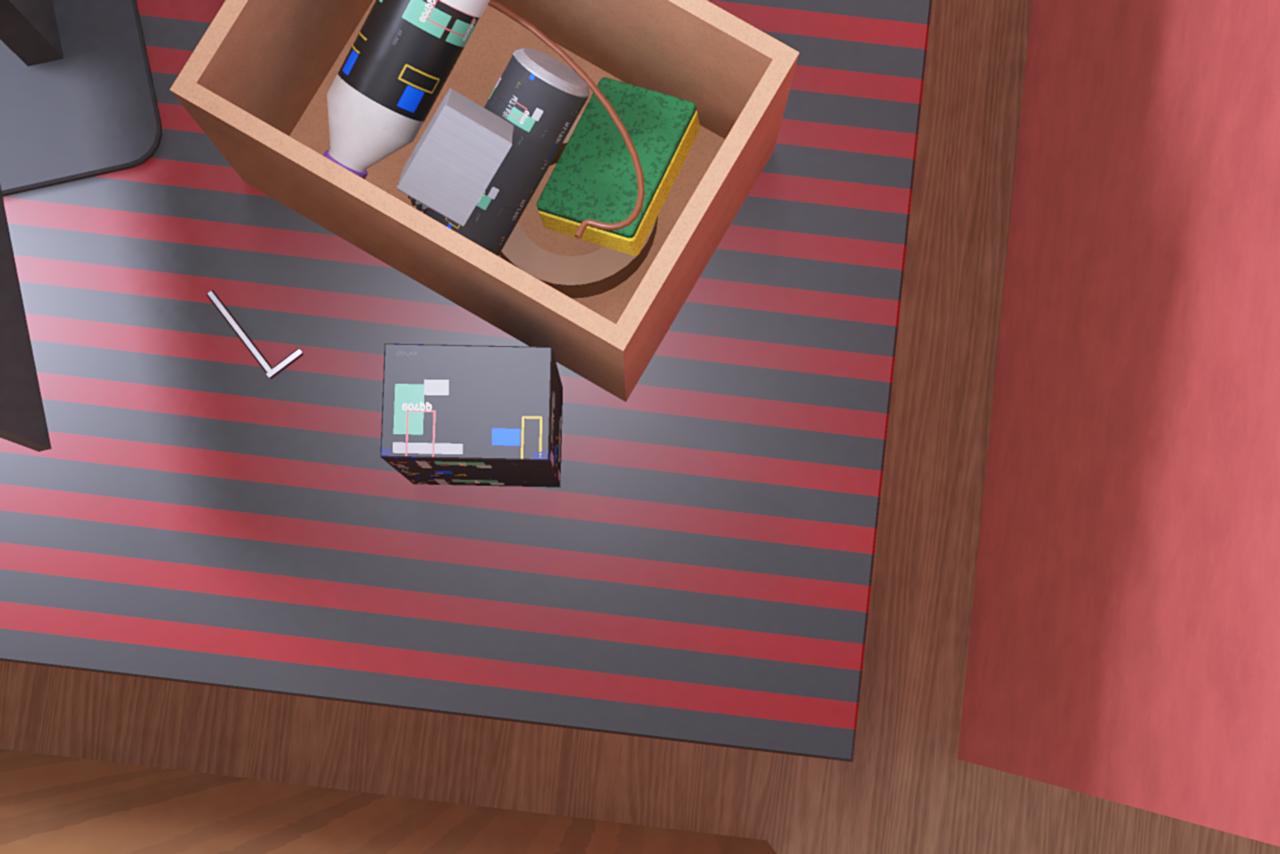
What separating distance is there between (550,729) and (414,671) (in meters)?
0.88

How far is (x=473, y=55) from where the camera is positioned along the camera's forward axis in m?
1.39

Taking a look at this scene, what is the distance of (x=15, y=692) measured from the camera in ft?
7.25

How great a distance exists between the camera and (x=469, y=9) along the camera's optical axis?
1.24 metres

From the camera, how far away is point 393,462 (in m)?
1.22

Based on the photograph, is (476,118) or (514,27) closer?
(476,118)

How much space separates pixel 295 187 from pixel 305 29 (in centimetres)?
10.8

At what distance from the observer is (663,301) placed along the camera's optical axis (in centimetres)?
121.8

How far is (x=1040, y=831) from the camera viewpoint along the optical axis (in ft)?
7.19

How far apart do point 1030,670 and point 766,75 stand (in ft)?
2.78

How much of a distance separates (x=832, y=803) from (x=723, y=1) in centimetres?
106.8

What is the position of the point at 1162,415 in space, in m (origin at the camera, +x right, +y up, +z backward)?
(0.374, 0.008, -1.463)

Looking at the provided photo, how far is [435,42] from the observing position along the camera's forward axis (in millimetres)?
1238

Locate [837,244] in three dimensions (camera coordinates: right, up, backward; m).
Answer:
(0.133, 0.123, -1.379)

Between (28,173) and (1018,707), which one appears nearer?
(28,173)

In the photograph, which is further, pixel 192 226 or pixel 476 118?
pixel 192 226

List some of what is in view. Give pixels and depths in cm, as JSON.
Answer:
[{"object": "box", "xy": [472, 415], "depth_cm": 118.9}]

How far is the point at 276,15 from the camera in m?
1.23
